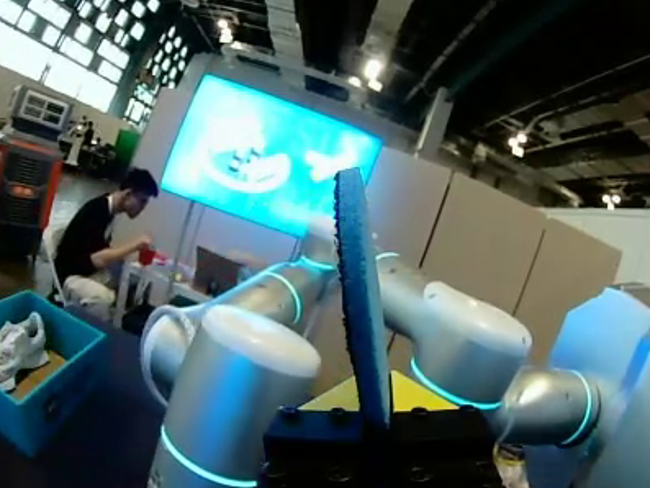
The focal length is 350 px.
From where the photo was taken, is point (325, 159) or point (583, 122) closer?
point (325, 159)

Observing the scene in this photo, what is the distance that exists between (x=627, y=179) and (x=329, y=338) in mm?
7018

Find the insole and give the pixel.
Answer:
[356, 316]

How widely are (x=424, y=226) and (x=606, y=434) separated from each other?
188.2 cm

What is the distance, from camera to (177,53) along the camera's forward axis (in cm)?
705.9

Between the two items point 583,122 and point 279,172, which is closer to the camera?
point 279,172

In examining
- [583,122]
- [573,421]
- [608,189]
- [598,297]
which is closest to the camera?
[573,421]

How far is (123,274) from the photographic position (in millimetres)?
1876

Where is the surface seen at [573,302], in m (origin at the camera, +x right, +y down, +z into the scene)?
(1.863, 0.457, 2.105)

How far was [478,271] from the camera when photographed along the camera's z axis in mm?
2144

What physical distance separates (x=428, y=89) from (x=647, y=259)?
19.045 feet

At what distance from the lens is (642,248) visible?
6.231ft

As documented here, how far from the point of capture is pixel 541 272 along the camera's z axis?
83.23 inches

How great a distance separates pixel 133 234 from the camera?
2232 mm

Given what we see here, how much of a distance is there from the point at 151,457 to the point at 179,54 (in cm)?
894.1

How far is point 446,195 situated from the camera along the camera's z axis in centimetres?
209.2

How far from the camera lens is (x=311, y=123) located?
1.726m

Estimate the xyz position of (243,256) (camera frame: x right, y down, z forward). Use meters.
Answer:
(-0.487, 0.072, 2.013)
